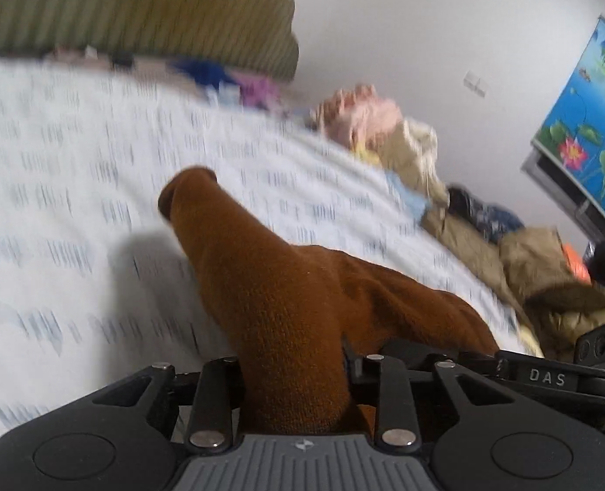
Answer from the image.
Prompt: Check the photo: how much farther is the spot at column 419, row 101 than the spot at column 463, row 386 in mm? Digits only.
Response: 1821

Prompt: What depth does the camera see the ribbed olive headboard @ column 133, row 13 at in mm? Digits only.
Response: 863

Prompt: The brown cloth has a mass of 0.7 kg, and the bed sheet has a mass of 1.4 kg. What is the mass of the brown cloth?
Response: 0.7 kg

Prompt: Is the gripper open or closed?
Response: The gripper is partly open, with brown fabric between its fingers.

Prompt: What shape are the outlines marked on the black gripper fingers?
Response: Oval

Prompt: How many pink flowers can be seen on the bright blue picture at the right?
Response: There is one pink flower.

Prompt: How far does the spot at column 347, row 201 lie from the point of view of this shot in mm? Digits only.
Response: 526

